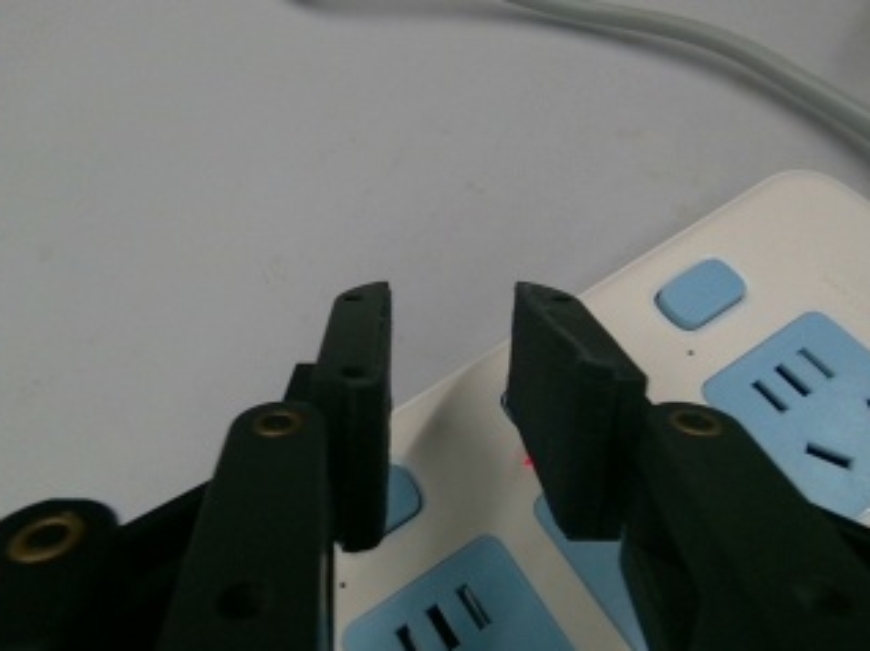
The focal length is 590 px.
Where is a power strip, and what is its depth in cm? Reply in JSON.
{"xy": [794, 318], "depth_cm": 12.0}
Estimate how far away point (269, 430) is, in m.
0.072
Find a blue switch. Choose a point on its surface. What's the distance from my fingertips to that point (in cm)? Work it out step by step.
Where the fingertips would meet: at (464, 362), depth ~ 11.2 cm
Blue switch: at (701, 294), depth ~ 12.3 cm
Ahead = object depth - fingertip depth = 12.3 - 11.2 = 1.1 cm
Right of the fingertips ~ 5.1 cm
Down from the fingertips ~ -1.4 cm
Distance = sqrt(ahead**2 + right**2 + down**2) = sqrt(1.1**2 + 5.1**2 + (-1.4)**2) = 5.4 cm
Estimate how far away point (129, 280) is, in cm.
18.4
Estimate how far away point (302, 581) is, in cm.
5.1
